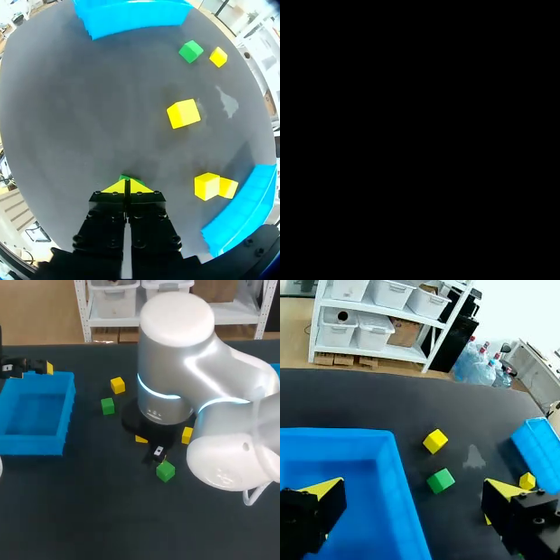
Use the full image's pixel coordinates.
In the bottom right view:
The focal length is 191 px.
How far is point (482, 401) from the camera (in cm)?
56.6
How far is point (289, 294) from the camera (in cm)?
202.0
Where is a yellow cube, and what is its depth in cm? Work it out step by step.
Location: (434, 441)
Endpoints: (426, 449), (442, 433)
Apparent size = sqrt((442 - 426)^2 + (449 - 433)^2) = 23 px
Real size ≈ 4.3 cm
Depth = focal length * real size / apparent size = 191 * 4.3 / 23 = 35.7 cm
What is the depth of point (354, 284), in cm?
105.1
